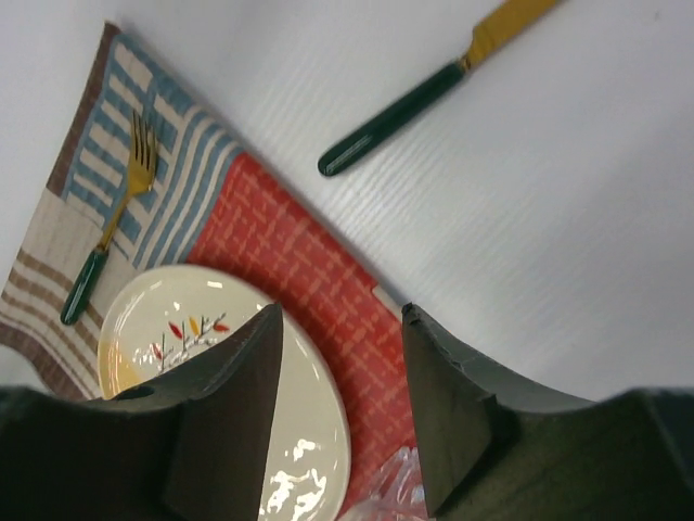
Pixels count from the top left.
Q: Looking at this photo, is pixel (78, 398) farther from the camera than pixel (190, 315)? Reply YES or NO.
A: YES
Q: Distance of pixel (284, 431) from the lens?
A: Roughly 262 mm from the viewpoint.
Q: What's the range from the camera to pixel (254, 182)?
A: 232 mm, roughly.
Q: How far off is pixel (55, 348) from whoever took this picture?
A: 358 mm or so.
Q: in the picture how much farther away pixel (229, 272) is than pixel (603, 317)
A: Roughly 78 mm farther from the camera.
